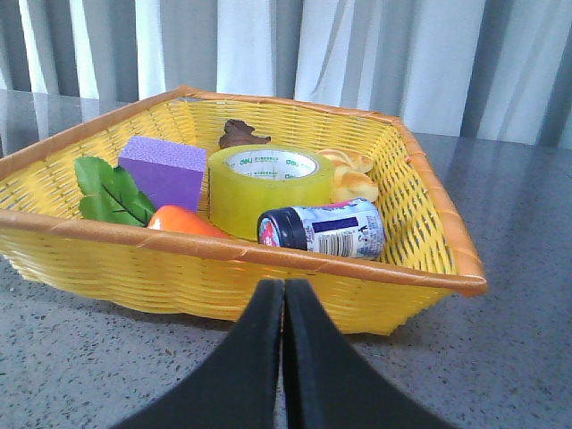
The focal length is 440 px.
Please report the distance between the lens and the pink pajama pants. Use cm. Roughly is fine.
not in this picture

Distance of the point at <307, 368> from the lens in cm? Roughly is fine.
7

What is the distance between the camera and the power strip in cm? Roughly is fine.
no power strip in view

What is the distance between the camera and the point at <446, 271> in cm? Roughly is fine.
23

